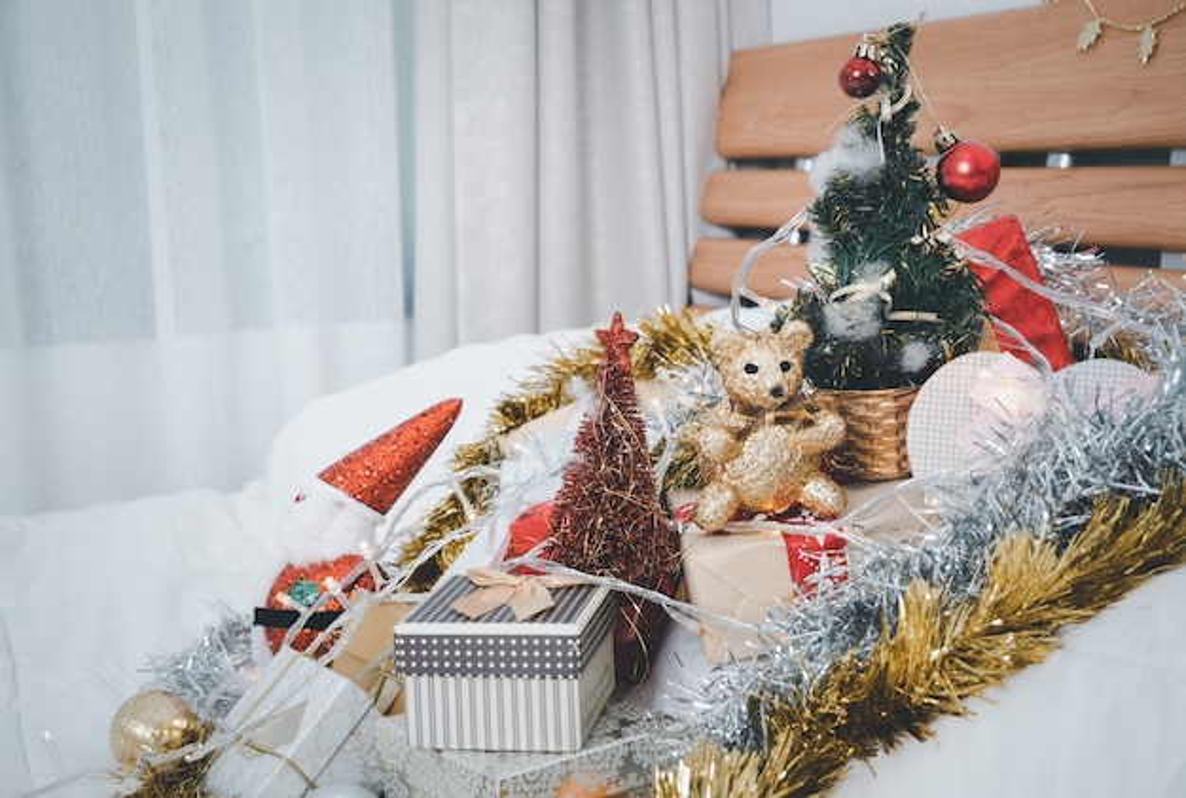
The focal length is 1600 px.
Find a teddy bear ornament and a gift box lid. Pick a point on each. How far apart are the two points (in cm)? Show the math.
Teddy bear ornament: at (764, 431), depth ≈ 161.5 cm
Gift box lid: at (504, 635), depth ≈ 149.5 cm
Gap in the image plane ≈ 31.8 cm
Depth gap = 161.5 - 149.5 = 12.0 cm
Total distance = sqrt(gap in the image plane^2 + depth gap^2) = sqrt(31.8^2 + 12.0^2) = 34.0 cm
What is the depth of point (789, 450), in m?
1.612
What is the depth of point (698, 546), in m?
1.606
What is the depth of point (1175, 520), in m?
1.457
